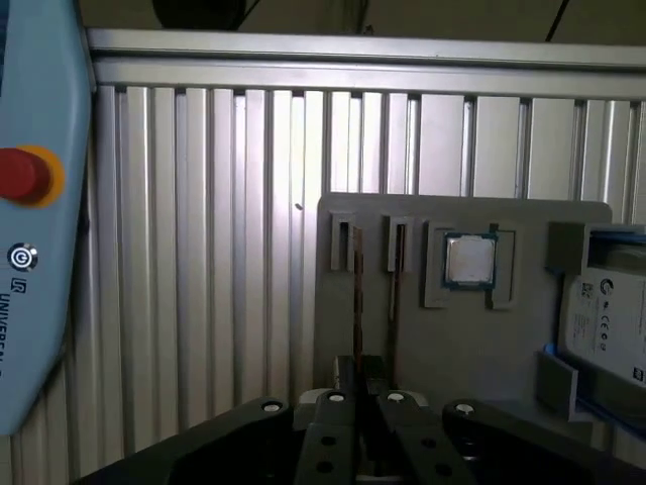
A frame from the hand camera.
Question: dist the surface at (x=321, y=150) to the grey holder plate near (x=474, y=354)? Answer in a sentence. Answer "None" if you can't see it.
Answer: The distance from the surface at (x=321, y=150) to the grey holder plate near (x=474, y=354) is 17.9 cm.

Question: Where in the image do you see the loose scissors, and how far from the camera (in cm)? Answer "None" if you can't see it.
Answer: None

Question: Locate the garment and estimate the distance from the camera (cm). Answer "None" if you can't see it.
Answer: None

